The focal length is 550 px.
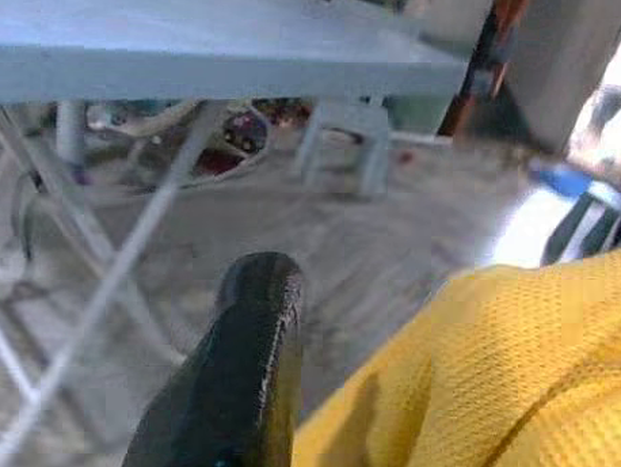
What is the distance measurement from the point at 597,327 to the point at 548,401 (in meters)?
0.011

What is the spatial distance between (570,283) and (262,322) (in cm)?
4.2

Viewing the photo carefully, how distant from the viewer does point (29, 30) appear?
0.418 meters

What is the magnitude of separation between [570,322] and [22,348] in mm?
1167

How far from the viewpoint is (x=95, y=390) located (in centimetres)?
102.6

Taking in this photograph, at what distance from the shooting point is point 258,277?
0.090 metres

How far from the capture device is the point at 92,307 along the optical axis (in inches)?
31.08

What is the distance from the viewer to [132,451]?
63 mm

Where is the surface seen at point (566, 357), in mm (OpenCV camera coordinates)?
(31, 15, 64)

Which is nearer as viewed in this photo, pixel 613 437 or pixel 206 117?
pixel 613 437

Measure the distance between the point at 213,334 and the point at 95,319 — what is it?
0.776 metres

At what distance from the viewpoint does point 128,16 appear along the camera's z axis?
0.520 meters

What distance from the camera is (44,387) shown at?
809 millimetres

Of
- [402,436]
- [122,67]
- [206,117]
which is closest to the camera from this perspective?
[402,436]

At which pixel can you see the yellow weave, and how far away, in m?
(562, 394), 0.062 m

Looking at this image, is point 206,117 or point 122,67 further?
point 206,117

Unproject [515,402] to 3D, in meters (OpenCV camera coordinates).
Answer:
(0.025, 0.020, 0.065)

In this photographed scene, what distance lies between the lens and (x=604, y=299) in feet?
0.212
